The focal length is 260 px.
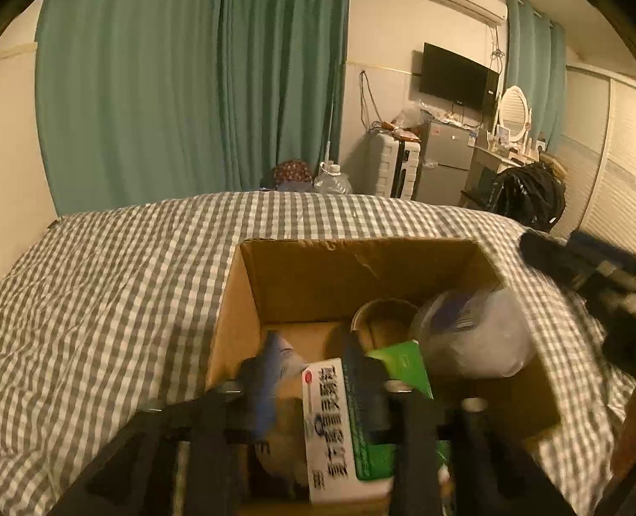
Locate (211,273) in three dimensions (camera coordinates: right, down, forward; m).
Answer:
(-0.131, 0.019, 0.303)

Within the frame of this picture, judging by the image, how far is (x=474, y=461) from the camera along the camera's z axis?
0.141 feet

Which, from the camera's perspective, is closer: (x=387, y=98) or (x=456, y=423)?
(x=456, y=423)

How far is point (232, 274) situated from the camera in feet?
0.555

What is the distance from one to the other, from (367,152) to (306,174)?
1.686 feet

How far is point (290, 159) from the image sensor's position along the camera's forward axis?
211.6 centimetres

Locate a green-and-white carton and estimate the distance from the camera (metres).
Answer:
[342, 423], 0.122 metres

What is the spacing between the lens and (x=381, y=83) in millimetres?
1614

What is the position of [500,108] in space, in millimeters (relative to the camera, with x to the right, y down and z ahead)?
(1549, -1291, 1539)

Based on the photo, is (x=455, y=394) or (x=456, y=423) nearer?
(x=456, y=423)

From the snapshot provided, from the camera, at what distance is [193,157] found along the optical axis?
1.371 meters

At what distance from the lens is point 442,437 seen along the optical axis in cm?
6.1

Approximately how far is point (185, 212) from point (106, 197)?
572mm

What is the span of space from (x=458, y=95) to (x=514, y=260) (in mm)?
1956

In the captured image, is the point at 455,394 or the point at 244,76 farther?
the point at 244,76

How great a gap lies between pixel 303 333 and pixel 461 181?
73.89 inches

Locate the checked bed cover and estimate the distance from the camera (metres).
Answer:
(108, 287), 0.269 metres

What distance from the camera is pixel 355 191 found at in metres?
2.117

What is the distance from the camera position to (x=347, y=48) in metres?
1.476
